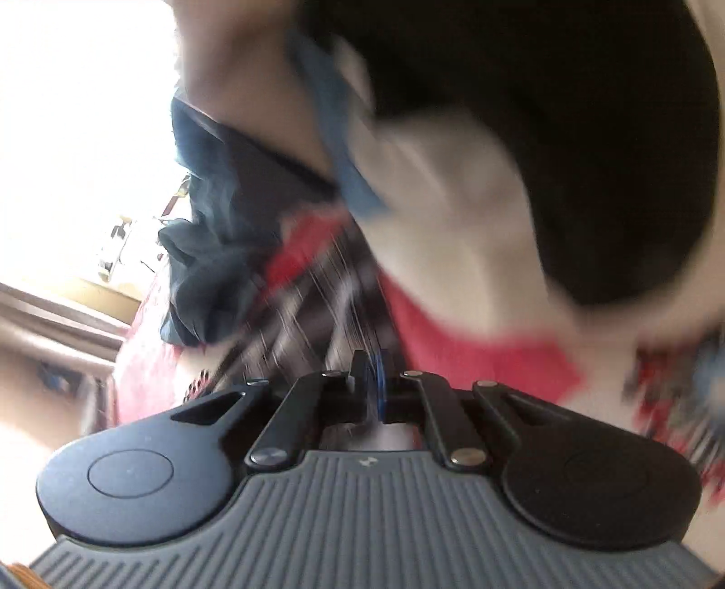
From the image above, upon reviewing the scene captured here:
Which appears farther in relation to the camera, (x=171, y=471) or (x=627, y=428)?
(x=627, y=428)

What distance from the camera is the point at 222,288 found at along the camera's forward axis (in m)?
0.332

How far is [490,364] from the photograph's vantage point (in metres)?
0.166

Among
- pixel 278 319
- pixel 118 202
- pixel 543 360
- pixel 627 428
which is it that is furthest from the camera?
pixel 118 202

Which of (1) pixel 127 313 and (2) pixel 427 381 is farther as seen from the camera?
(1) pixel 127 313

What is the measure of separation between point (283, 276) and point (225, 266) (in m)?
0.067

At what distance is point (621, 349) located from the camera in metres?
0.127

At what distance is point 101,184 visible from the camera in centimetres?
215.2

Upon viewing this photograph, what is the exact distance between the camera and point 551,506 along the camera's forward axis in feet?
0.142

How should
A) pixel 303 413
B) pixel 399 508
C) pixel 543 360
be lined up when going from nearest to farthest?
pixel 399 508 < pixel 303 413 < pixel 543 360

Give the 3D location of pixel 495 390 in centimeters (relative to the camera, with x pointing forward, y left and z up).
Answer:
(8.6, -3.4, -2.6)

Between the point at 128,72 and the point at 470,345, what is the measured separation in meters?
3.274

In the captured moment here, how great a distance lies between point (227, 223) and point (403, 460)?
31.3cm

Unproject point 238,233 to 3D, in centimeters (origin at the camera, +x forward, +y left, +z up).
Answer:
(32.3, 13.4, 6.4)

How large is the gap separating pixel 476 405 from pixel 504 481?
3.3cm

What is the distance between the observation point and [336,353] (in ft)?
0.769

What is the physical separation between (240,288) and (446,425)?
31.2 cm

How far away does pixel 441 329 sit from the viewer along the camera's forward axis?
0.189 m

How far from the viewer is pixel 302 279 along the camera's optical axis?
12.01 inches

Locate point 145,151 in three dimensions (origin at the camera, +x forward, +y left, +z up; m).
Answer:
(2.254, 1.941, 1.257)

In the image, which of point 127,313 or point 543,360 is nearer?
point 543,360

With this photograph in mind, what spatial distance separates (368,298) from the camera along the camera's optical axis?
236mm

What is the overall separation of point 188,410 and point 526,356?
15.0 cm
